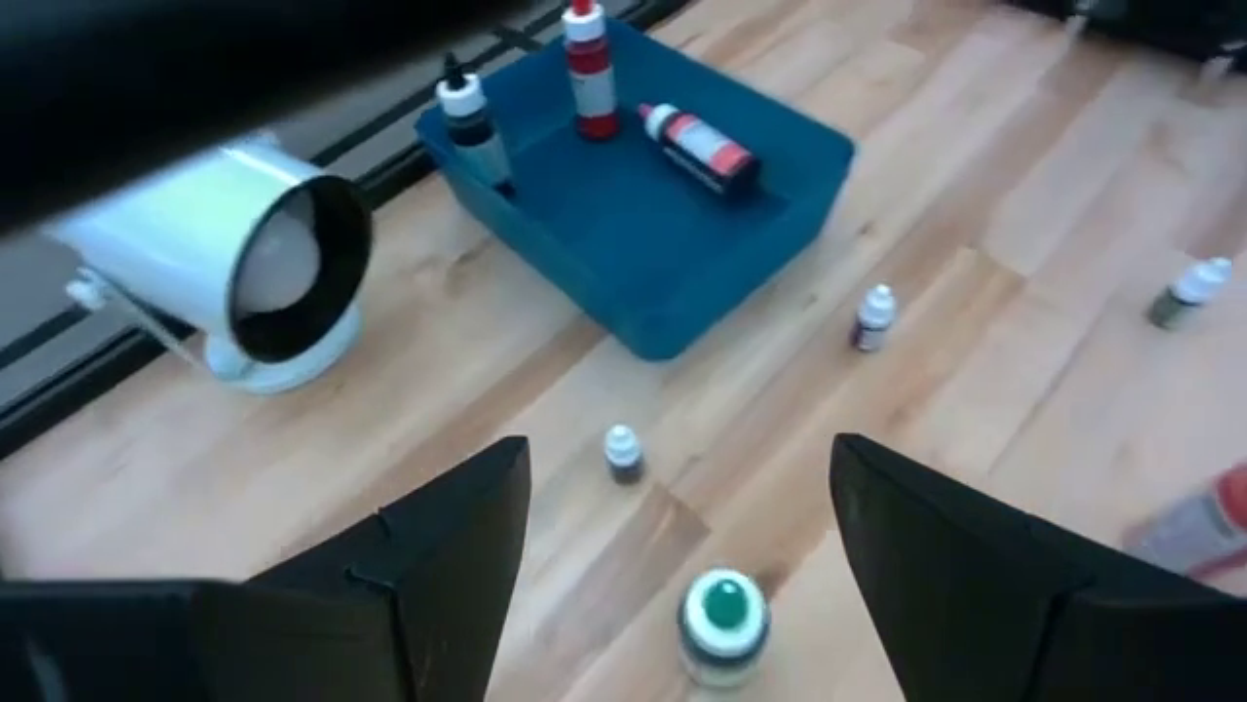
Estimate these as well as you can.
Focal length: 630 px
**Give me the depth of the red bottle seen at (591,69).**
around 0.466m

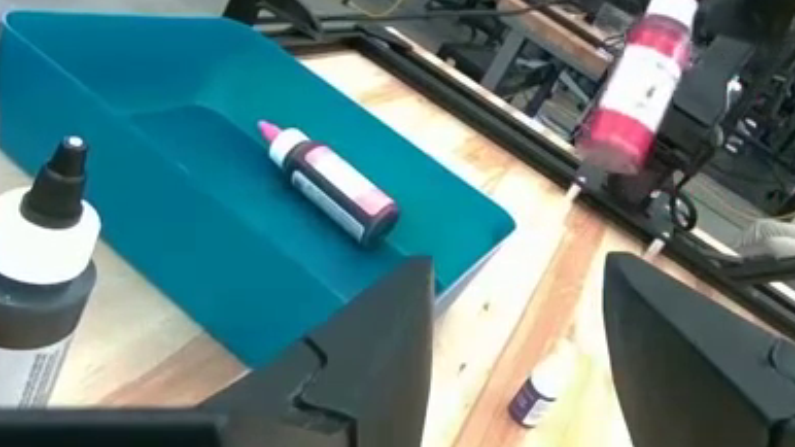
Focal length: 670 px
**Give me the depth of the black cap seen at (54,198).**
around 0.177m

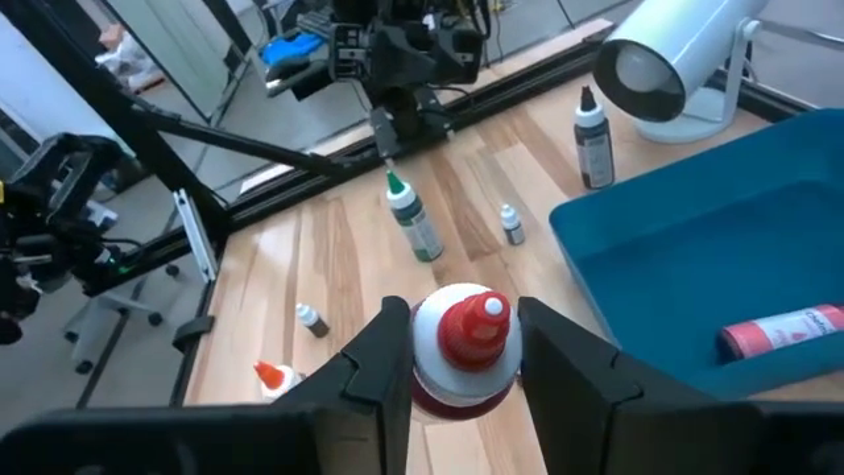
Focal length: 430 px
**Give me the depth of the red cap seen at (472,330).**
around 0.086m

